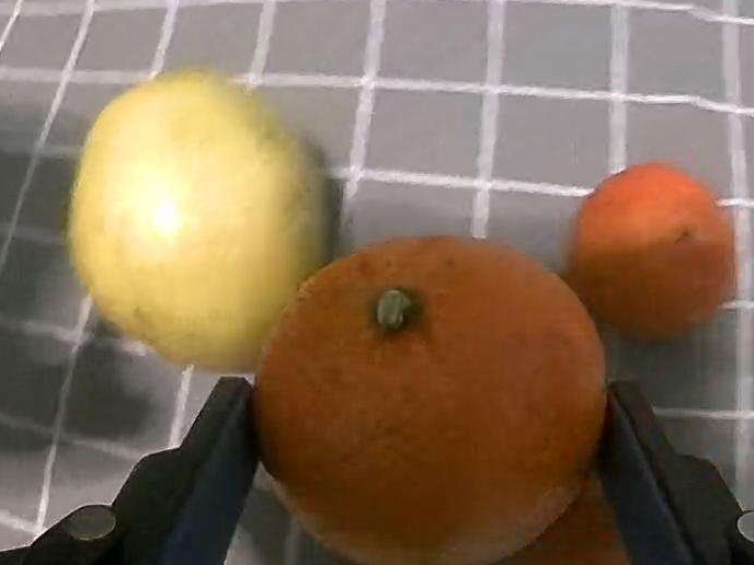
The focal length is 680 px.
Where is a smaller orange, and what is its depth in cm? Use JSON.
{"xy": [652, 240], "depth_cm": 15.5}
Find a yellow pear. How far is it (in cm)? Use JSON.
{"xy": [195, 230], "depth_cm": 14.8}
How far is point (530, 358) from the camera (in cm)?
9.6
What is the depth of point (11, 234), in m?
0.209
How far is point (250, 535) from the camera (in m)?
0.170
